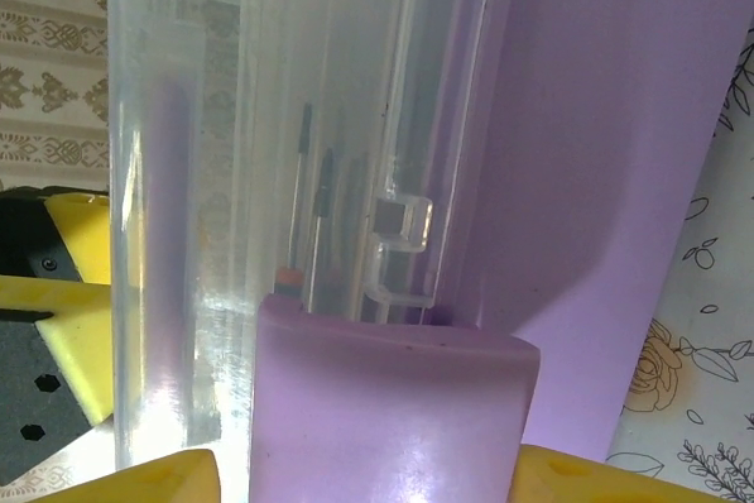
- Up or down relative to the camera picture to get the arm pointing at the purple latch?
A. down
B. up
- B
- Guess how far the purple latch is from the lens.
A. 77 mm
B. 43 mm
- A
- Sideways, where's the purple latch compared to the fingertips in millimeters?
- 4 mm to the right
